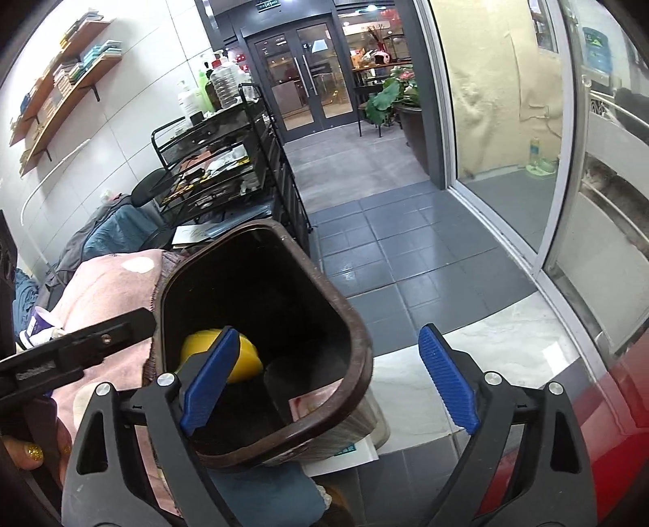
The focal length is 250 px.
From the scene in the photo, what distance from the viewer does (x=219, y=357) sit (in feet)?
0.294

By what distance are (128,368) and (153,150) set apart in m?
1.338

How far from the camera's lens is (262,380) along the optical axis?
488 mm

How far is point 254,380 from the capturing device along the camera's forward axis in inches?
18.11

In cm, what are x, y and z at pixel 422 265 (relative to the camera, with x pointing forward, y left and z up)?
(107.4, -42.0, -1.4)

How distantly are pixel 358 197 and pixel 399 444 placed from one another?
1.643 metres

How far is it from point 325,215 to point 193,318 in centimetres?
137.7

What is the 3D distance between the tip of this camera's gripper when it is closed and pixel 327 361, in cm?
39.0

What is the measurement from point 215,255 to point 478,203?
1.319 meters

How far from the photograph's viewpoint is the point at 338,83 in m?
3.338

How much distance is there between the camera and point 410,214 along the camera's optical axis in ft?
4.536

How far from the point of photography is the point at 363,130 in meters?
3.286

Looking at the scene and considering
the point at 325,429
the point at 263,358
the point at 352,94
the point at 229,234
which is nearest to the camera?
the point at 325,429

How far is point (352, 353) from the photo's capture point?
0.569ft

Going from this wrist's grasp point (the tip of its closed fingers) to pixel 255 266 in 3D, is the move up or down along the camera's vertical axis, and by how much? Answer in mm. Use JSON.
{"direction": "up", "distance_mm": 29}

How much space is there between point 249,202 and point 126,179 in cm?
102.3

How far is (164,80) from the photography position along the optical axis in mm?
787

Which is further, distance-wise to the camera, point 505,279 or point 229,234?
point 505,279

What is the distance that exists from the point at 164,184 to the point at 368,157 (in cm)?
218.5

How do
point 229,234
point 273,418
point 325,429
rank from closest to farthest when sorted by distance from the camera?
point 325,429, point 229,234, point 273,418

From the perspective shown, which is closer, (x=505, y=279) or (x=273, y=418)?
(x=273, y=418)

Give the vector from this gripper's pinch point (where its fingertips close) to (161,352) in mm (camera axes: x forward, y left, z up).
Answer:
(92, 189, -65)

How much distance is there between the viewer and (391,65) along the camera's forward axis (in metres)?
2.873

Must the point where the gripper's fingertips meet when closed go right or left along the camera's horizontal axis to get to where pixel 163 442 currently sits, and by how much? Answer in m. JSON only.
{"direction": "left", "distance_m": 0.045}

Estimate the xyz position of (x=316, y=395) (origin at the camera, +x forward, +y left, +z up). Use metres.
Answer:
(0.432, 0.024, -0.255)

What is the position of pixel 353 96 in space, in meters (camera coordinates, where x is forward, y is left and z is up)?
(3.418, -0.394, 2.701)

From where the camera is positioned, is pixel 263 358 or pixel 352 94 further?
pixel 352 94
